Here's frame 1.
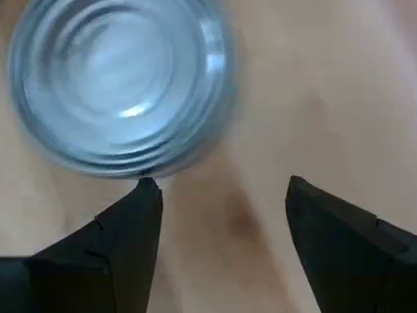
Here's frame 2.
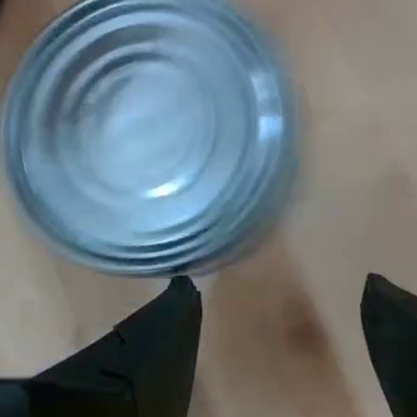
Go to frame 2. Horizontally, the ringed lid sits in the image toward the left.
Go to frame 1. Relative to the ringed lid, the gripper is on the right.
